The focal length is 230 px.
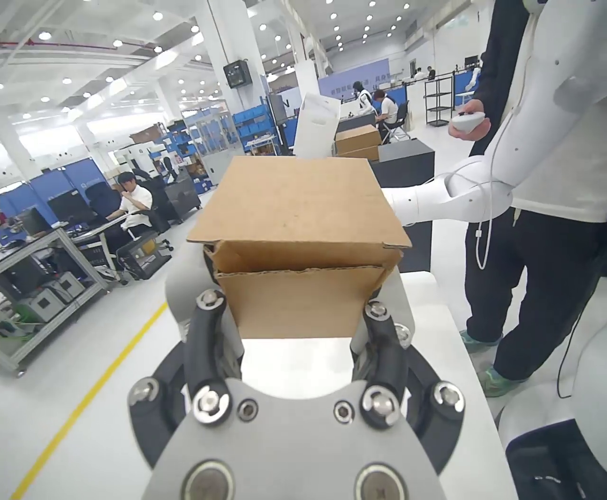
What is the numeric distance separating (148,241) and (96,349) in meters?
1.399

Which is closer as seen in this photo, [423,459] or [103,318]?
[423,459]

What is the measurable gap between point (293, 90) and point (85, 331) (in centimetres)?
732.6

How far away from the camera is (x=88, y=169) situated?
4.550 m

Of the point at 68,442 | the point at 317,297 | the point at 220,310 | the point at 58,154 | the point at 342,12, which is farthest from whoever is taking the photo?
the point at 342,12

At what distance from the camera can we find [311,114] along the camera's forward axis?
109.7 centimetres

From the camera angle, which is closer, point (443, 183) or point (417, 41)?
point (443, 183)

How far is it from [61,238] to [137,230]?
79.4 centimetres

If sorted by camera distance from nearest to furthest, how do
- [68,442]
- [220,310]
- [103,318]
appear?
1. [220,310]
2. [68,442]
3. [103,318]

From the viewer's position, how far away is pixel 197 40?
5.466m

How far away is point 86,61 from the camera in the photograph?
4725mm

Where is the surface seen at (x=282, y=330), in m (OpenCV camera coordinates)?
(-0.007, 0.043, 0.125)

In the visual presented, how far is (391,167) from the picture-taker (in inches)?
41.99

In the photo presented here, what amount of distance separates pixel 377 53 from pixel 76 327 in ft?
29.175

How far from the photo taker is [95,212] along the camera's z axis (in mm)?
2441

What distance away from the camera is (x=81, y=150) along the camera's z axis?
5289 mm

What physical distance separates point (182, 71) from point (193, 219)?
16.040 feet

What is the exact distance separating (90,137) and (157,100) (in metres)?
2.078

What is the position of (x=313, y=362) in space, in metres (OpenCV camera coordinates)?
(0.043, 0.276, 0.566)

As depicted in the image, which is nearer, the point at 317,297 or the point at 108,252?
the point at 317,297

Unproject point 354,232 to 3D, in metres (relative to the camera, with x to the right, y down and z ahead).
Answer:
(0.022, -0.008, 0.087)

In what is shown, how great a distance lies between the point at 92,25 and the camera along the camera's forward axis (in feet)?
14.207

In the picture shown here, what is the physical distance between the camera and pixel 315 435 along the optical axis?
0.175 feet
